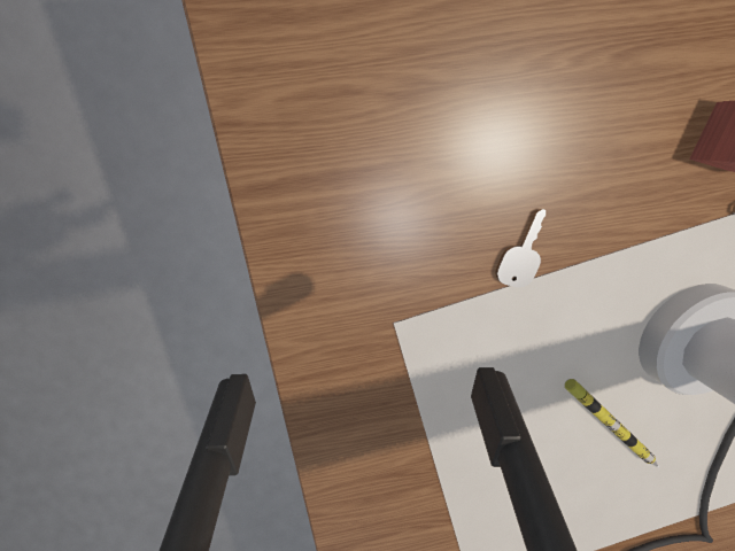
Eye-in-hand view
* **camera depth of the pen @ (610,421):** 0.31 metres
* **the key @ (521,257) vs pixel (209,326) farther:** Pixel (209,326)
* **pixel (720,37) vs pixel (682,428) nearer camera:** Pixel (720,37)
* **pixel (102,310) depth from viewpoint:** 1.06 metres
